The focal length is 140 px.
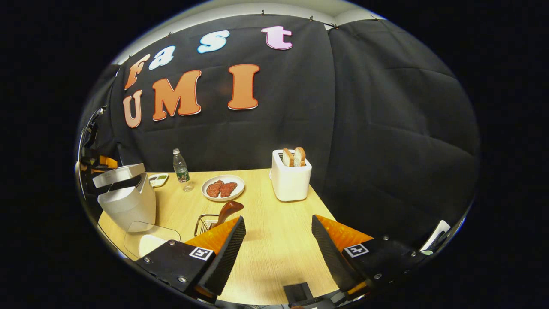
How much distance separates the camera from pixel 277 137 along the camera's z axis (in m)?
0.754

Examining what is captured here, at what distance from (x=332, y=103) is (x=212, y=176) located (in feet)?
2.729

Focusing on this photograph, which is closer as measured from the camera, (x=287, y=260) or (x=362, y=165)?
(x=287, y=260)

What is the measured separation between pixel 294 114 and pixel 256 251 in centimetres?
70.4

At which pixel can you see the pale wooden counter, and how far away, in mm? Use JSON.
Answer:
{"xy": [274, 249], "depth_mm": 281}

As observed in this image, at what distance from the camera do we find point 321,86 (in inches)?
25.86

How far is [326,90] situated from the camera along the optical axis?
0.672m

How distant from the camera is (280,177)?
1.470 ft

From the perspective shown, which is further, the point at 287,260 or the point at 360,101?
the point at 360,101

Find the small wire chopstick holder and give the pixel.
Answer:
[206,222]

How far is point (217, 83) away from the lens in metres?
0.575

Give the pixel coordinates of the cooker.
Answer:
(126, 199)

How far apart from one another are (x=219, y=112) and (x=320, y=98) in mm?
564

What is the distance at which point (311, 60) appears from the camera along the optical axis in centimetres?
58.7

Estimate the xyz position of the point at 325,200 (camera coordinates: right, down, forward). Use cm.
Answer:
(35.2, 34.2, 88.2)

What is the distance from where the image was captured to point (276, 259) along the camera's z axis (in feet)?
0.809

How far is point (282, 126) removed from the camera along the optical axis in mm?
722

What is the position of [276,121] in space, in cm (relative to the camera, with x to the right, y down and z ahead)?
(0.7, -22.3, 71.2)

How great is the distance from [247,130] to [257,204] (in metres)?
0.439

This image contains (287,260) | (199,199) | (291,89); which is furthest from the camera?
(291,89)

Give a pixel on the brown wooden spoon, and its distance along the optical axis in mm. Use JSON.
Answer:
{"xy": [227, 211], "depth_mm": 239}

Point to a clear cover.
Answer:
(148,240)
